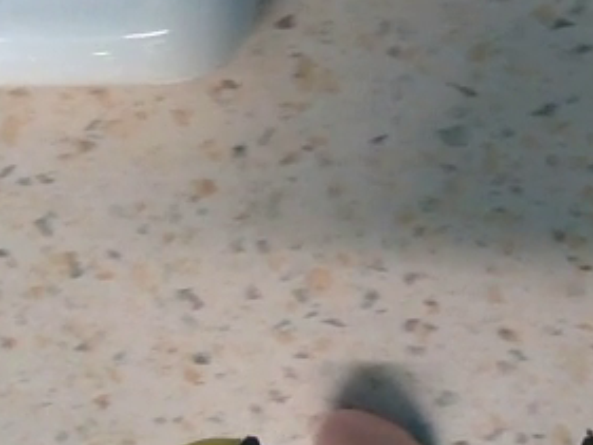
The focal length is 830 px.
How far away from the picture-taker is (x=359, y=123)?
0.431ft

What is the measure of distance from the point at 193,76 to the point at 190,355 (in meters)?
0.049

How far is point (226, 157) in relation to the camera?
5.47 inches

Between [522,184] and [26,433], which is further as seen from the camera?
[26,433]

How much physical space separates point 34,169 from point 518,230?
0.083 m

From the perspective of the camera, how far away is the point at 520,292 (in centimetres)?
12.8

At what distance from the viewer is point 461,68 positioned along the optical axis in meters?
0.125

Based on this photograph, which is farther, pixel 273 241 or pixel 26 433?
pixel 26 433

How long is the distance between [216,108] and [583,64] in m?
0.059

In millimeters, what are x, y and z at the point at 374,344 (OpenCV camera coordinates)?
(13, 20, 137)

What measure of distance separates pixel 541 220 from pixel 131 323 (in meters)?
0.072

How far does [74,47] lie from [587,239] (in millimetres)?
82

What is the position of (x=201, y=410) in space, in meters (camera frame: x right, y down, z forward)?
(-0.016, 0.032, 0.148)

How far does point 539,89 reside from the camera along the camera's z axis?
4.81 inches

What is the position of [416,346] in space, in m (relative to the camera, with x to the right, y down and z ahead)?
(0.020, 0.020, 0.135)

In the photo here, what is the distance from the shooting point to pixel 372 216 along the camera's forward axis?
13.3cm

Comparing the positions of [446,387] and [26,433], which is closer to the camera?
[446,387]

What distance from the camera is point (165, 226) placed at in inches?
5.68

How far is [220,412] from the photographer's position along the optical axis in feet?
0.483

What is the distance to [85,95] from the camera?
0.144 metres

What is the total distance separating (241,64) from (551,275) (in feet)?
0.197
